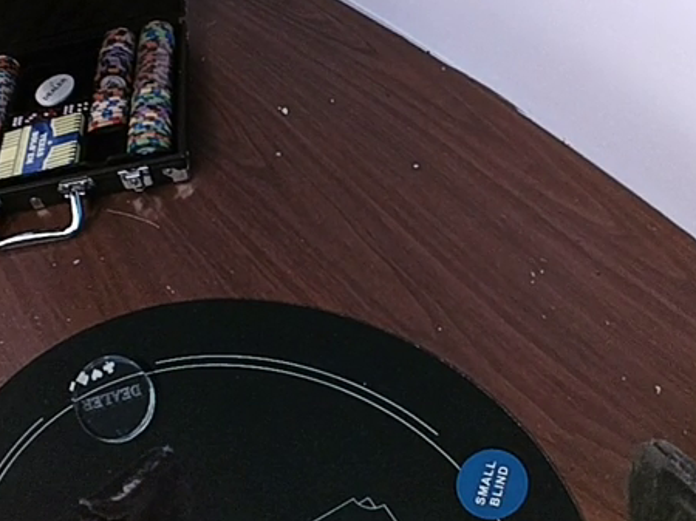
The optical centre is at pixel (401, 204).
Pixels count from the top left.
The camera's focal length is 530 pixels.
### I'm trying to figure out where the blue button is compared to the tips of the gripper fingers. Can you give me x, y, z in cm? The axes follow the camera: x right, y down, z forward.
(5.8, 12.9, 21.7)

